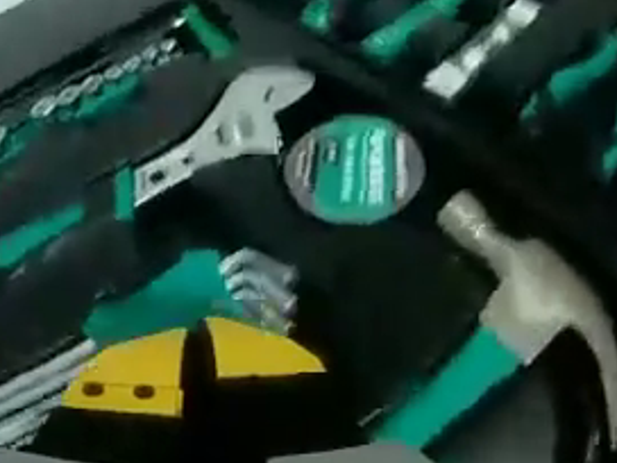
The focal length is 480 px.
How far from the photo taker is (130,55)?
26.1 cm

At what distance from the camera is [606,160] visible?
0.584 ft

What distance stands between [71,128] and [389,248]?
171mm

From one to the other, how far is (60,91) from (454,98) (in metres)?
0.220

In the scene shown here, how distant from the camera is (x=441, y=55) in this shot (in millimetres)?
230

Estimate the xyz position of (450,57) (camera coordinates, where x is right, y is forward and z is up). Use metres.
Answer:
(0.076, 0.228, 0.083)

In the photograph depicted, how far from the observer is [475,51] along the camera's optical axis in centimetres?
22.9

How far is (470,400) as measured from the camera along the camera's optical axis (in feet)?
0.443

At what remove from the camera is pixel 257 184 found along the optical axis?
0.190 m

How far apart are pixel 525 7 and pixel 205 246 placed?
0.747 feet

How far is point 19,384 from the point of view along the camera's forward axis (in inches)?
5.62

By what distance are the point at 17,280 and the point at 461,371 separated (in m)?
0.167

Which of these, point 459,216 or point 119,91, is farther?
point 119,91

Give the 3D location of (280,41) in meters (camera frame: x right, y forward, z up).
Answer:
(-0.014, 0.250, 0.103)

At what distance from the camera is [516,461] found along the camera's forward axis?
0.122 meters

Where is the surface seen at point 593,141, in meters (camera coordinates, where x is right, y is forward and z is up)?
(0.129, 0.185, 0.030)

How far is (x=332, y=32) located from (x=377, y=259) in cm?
14.5

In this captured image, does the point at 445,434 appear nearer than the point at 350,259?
Yes

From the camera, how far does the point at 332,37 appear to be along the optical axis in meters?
0.248

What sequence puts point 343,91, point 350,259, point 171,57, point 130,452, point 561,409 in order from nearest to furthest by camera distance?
point 130,452, point 561,409, point 350,259, point 343,91, point 171,57

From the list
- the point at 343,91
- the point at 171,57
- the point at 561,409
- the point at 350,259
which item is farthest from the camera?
the point at 171,57
